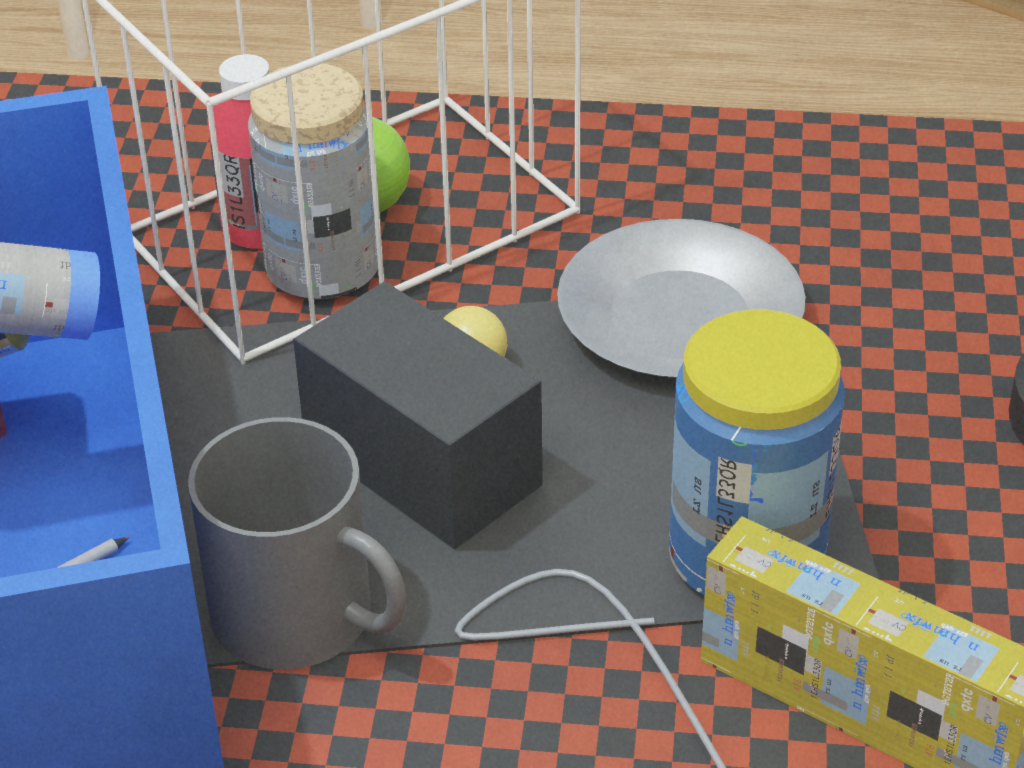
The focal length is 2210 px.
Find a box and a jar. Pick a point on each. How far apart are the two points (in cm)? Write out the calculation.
Box: at (424, 411), depth ≈ 116.7 cm
Jar: at (754, 434), depth ≈ 108.1 cm
Difference in the image plane ≈ 16.6 cm
Depth difference = 116.7 - 108.1 = 8.6 cm
Distance = sqrt(difference in the image plane^2 + depth difference^2) = sqrt(16.6^2 + 8.6^2) = 18.7 cm
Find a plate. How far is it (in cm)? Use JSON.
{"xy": [669, 288], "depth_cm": 135.8}
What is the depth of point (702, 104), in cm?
273.1
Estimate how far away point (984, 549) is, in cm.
119.9
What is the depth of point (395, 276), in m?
1.38
